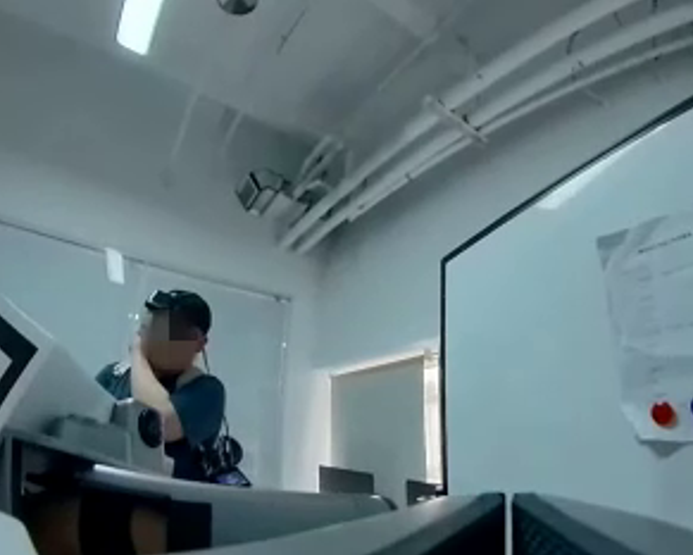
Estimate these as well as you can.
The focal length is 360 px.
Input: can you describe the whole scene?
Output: it's a low, tilted view of an indoor room with pale walls, pipes running along the ceiling and a bright light at the top. a person in a cap and dark t-shirt is on the left behind some equipment, with their face blurred out. on the right there's a big whiteboard with a sheet of paper stuck to it, and a window with a blind is further back.
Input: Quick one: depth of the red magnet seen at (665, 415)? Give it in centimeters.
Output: 28 cm
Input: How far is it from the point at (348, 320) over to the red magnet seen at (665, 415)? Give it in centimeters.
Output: 266 cm
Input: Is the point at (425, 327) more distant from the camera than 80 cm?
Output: Yes
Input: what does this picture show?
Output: a person in a cap and dark t-shirt with one arm raised near their face, in a room with a whiteboard and exposed pipes.
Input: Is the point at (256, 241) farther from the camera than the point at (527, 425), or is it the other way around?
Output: The point at (256, 241)
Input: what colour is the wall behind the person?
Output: white or pale grey
